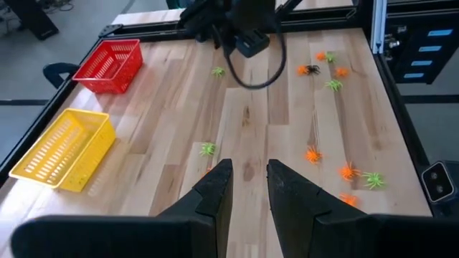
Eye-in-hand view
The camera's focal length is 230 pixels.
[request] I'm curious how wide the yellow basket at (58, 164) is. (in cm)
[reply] around 16.9 centimeters
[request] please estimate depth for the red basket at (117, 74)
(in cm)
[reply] around 52.4 centimeters
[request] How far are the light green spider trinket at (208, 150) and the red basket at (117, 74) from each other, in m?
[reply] around 0.288 meters
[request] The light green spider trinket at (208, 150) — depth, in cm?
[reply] around 42.5 centimeters
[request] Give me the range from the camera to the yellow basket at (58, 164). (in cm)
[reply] around 44.9 centimeters
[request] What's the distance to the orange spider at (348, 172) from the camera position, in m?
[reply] around 0.361 meters
